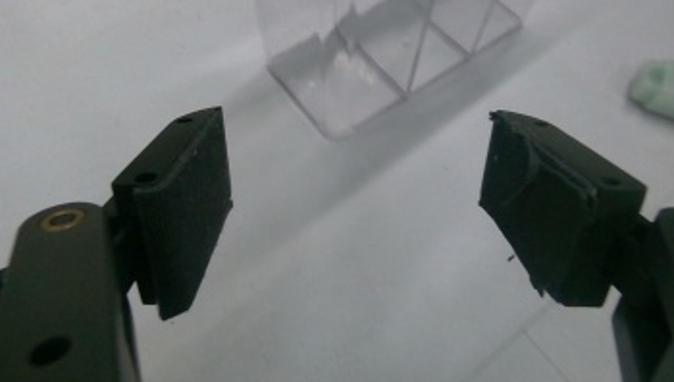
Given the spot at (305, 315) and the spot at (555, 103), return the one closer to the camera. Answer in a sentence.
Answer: Between the spot at (305, 315) and the spot at (555, 103), the one more in the foreground is the spot at (305, 315).
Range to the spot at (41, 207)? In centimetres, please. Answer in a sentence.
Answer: Seen from the camera, the spot at (41, 207) lies at a depth of 16.8 centimetres.
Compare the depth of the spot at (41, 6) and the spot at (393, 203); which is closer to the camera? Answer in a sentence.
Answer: Checking the spot at (41, 6) against the spot at (393, 203), the one with less depth is the spot at (393, 203).
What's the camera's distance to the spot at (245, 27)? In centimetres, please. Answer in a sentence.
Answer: The spot at (245, 27) appears at a camera distance of 21.3 centimetres.
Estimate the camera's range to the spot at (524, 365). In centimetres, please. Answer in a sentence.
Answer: The distance between the camera and the spot at (524, 365) comes out to 14.5 centimetres.
